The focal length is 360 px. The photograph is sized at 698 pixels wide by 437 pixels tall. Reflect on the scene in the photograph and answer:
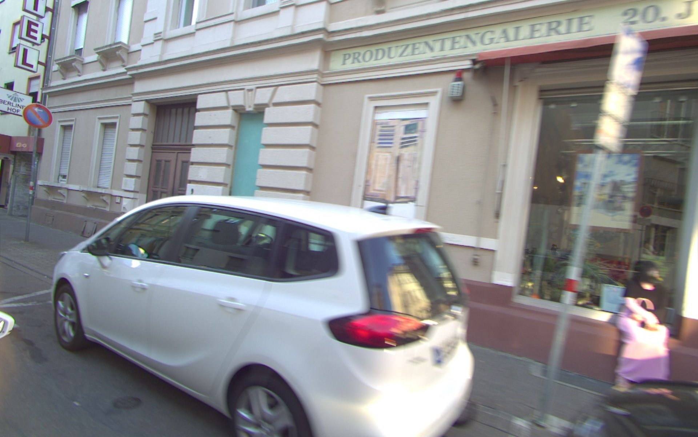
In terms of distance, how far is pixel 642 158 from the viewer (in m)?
4.83

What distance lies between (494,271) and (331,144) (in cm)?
357

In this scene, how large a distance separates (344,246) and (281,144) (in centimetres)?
544

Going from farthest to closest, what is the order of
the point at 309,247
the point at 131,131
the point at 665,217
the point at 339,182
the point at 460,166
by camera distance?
the point at 665,217
the point at 131,131
the point at 339,182
the point at 460,166
the point at 309,247

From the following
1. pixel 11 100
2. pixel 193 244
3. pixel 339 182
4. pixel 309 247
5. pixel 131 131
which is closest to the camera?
pixel 309 247

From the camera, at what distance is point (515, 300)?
5186 millimetres

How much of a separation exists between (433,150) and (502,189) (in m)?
1.18

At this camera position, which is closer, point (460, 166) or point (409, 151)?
point (460, 166)

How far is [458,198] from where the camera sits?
5433mm

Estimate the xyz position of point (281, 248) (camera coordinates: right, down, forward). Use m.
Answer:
(-0.44, 0.12, 2.27)

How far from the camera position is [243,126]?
806cm

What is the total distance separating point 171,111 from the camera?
9724 mm

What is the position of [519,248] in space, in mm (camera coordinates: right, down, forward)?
(2415, 271, 5129)

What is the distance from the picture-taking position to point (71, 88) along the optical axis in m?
12.1

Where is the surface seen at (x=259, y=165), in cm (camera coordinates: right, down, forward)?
(-194, -127, 760)

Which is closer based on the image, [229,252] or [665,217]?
[229,252]

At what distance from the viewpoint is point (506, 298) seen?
497cm

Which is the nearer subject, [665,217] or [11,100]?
[665,217]

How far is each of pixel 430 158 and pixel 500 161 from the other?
40.4 inches

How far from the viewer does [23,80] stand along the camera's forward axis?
591 inches

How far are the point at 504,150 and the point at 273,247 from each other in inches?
160

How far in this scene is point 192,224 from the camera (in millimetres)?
2694

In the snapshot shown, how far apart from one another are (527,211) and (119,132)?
11105mm
